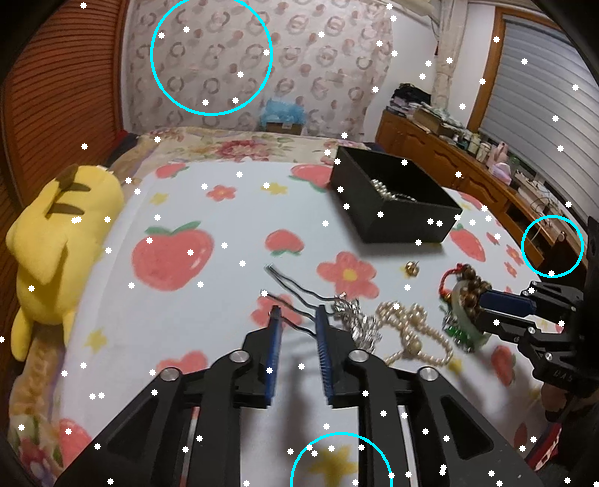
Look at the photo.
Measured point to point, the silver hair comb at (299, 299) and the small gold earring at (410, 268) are 12.1 centimeters apart.
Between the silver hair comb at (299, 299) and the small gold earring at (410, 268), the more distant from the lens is the small gold earring.
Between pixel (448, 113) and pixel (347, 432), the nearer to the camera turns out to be pixel (347, 432).
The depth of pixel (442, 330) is 17.3 centimeters.
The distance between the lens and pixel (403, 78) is 159.1 centimeters.
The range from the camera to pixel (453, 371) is 14.5 centimeters.
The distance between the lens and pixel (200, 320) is 14.8 centimeters.
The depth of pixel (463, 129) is 129.5 centimeters.
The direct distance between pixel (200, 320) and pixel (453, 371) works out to 20.7 centimeters.
